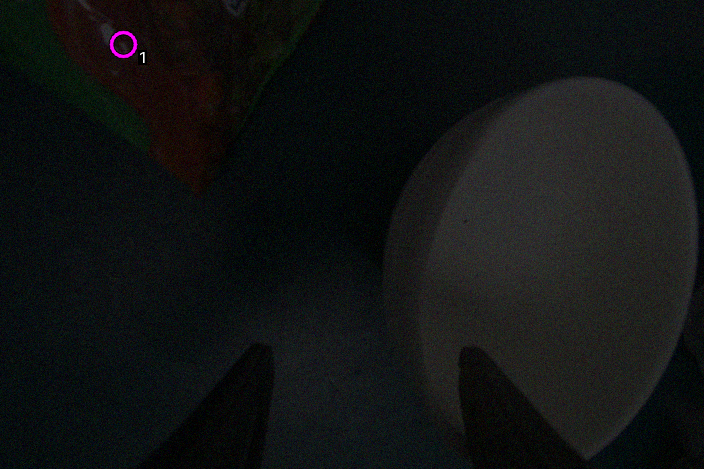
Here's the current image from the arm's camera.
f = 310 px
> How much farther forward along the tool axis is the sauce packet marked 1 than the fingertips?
around 0.8 inches
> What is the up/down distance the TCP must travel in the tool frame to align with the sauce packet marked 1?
up by 3.3 inches
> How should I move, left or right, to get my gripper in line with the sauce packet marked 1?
left
